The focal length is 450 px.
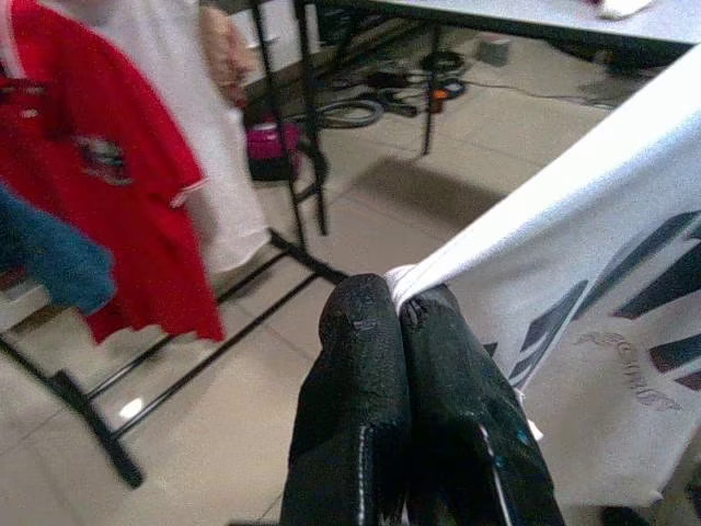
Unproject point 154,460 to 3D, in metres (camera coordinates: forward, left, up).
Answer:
(0.916, 0.415, -0.404)

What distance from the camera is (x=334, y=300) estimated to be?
7.9cm

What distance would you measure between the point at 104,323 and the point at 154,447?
28.7 centimetres

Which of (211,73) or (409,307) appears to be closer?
(409,307)

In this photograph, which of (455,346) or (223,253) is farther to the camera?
(223,253)

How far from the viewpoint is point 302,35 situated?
0.96 metres

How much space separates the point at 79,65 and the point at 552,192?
73.7 cm

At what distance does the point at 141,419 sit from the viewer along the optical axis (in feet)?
3.19

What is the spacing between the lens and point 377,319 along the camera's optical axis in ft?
0.24

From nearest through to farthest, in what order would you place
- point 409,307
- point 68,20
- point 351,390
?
point 351,390 < point 409,307 < point 68,20

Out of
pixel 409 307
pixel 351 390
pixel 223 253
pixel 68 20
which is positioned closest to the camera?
pixel 351 390

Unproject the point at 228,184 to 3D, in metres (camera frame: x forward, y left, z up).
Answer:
(0.868, 0.248, 0.159)

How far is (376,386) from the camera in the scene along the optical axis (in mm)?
61

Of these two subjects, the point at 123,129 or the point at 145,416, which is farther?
the point at 145,416

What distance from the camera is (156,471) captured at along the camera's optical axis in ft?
2.96

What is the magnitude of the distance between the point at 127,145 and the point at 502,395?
756 mm

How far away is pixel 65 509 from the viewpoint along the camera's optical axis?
2.856 feet

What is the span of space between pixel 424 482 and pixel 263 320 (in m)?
1.11

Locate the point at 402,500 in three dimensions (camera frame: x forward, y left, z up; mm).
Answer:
(63, -7, -34)

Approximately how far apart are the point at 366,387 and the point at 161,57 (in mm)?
804

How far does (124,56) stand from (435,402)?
734 millimetres

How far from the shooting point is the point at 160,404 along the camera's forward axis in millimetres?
997

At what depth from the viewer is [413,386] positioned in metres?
0.07
